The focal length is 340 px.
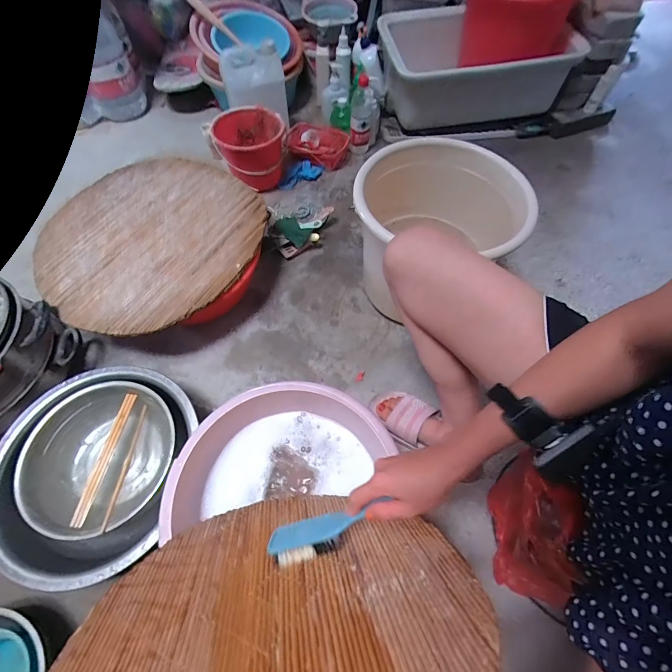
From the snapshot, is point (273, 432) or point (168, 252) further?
point (168, 252)

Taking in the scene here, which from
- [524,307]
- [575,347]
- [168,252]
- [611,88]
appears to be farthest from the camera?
[611,88]

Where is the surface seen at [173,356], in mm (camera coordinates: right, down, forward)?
(-380, 47, 805)

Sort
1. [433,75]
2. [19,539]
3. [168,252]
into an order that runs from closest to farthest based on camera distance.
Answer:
[19,539], [168,252], [433,75]

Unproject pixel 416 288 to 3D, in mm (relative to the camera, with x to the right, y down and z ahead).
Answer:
(108, -65, 466)

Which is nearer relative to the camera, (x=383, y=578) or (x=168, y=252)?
(x=383, y=578)

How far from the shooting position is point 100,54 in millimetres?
1126

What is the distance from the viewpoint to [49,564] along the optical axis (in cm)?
54.6

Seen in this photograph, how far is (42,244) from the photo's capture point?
0.79 metres

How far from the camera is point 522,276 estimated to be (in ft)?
3.06

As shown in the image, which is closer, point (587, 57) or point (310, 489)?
point (310, 489)

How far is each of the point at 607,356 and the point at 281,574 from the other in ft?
1.36

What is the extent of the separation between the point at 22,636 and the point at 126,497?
210 millimetres

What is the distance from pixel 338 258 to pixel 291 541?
0.70 m

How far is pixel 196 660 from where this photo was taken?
318mm

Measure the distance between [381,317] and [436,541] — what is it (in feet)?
1.73

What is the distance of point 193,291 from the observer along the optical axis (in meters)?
0.72

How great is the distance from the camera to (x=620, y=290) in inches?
34.35

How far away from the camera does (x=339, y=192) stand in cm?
109.8

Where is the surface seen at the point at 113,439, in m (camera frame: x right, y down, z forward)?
(-0.435, 0.203, 0.675)

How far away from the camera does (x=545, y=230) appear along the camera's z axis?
998 mm

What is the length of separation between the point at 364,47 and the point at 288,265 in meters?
0.84

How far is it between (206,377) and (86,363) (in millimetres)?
290
